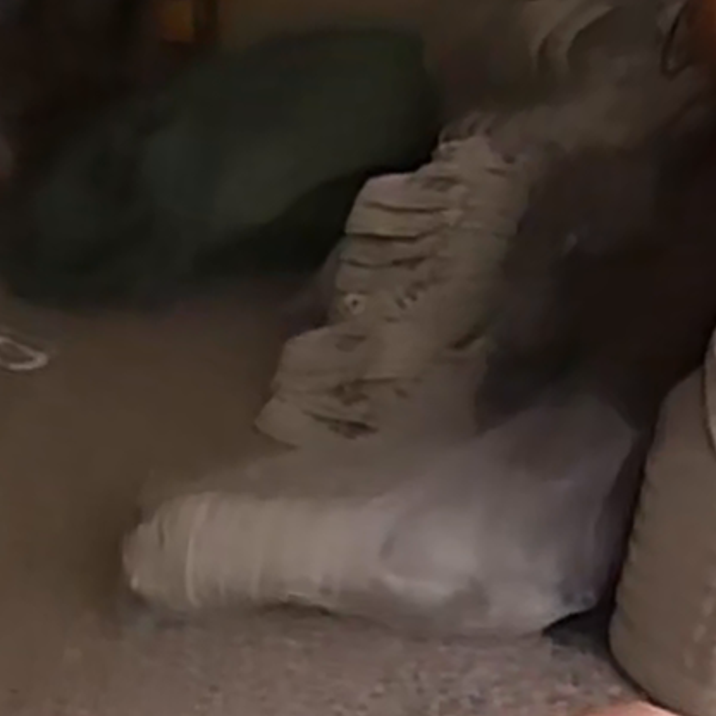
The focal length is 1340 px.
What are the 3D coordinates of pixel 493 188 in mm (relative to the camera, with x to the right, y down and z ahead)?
(169, -213, 1711)

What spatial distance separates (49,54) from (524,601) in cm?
154.2

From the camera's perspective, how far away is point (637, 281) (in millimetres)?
1321

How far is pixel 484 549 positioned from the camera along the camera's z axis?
4.268 feet

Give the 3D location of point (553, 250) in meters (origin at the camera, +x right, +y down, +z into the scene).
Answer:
(0.257, -0.141, 1.799)

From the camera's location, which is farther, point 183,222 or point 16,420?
point 183,222

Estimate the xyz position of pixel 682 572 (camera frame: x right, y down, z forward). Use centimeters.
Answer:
(28.6, 19.0, 119.7)

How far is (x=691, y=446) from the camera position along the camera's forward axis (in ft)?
3.827

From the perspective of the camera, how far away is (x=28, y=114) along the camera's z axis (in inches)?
95.80

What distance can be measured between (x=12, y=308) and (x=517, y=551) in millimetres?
968

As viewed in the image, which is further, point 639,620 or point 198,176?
point 198,176

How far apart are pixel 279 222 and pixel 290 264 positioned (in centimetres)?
6.2

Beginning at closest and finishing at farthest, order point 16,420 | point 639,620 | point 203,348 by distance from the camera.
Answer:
point 639,620 < point 16,420 < point 203,348

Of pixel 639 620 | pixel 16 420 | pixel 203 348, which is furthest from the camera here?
pixel 203 348

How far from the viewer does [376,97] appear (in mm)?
2696

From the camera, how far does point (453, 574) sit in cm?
130.1

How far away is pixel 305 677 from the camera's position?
126.3cm

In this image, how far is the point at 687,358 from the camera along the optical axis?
122.3 cm

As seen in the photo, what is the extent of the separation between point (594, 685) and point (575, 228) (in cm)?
72.5

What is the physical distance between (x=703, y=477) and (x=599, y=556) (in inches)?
7.37

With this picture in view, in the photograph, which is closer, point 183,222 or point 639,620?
point 639,620

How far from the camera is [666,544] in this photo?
1210 mm

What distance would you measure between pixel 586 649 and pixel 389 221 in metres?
0.664
